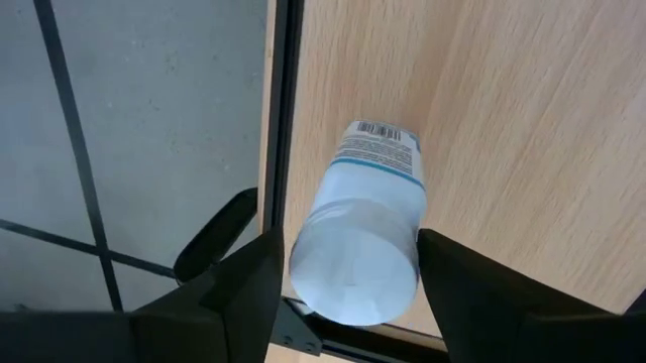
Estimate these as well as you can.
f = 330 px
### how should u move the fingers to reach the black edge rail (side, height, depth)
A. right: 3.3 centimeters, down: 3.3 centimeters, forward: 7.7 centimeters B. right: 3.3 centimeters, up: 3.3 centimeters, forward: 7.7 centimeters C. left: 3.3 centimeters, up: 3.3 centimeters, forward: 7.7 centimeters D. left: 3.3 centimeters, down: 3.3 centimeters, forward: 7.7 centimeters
C. left: 3.3 centimeters, up: 3.3 centimeters, forward: 7.7 centimeters

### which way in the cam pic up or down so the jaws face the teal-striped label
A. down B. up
B. up

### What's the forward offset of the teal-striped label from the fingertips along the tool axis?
2.0 centimeters

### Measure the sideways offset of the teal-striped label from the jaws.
right: 0.9 centimeters

